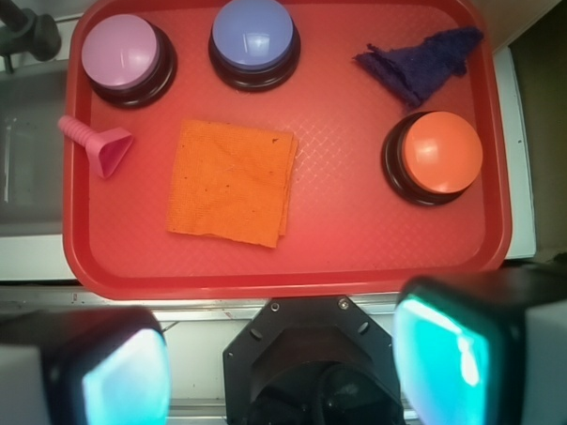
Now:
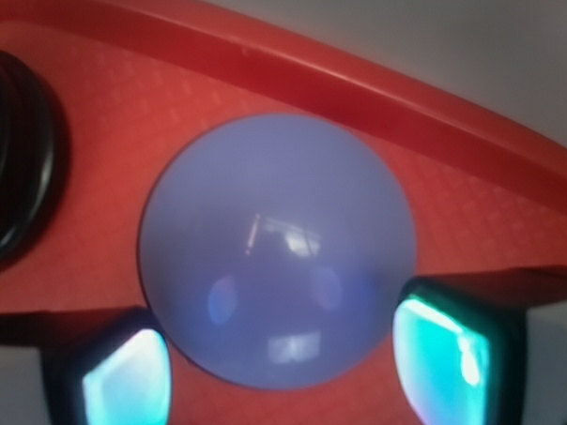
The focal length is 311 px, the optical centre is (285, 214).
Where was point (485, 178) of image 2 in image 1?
[325, 2]
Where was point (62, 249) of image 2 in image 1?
[184, 78]
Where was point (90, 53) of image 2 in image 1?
[165, 15]
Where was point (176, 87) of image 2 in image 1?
[201, 14]
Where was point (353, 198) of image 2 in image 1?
[267, 10]
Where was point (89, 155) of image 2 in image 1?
[181, 46]
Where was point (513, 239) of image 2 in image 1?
[345, 19]
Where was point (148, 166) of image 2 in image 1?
[202, 42]
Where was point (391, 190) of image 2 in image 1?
[278, 5]
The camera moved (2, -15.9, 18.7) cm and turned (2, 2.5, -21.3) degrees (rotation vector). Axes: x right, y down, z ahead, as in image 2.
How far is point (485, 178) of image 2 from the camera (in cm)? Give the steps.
Same point in image 1: (325, 2)
Lens distortion: too large to triangulate
Estimated depth ≈ 11.8 cm
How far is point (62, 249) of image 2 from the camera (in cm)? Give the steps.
Same point in image 1: (184, 78)
Lens distortion: too large to triangulate
Estimated depth ≈ 10.2 cm
